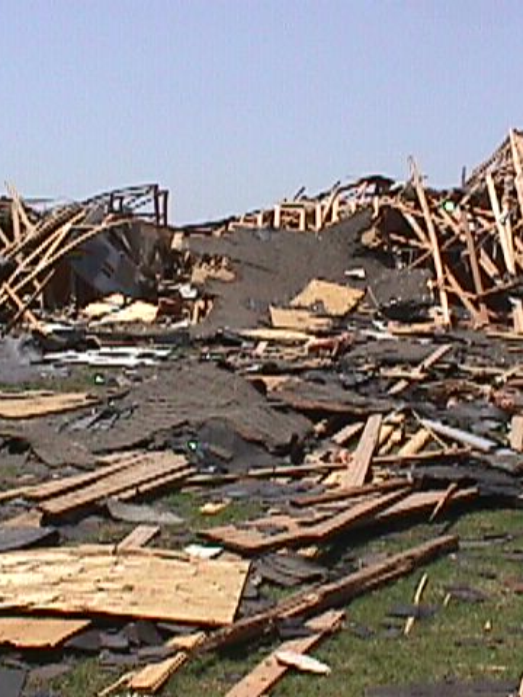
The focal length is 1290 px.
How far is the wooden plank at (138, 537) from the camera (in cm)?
782.4
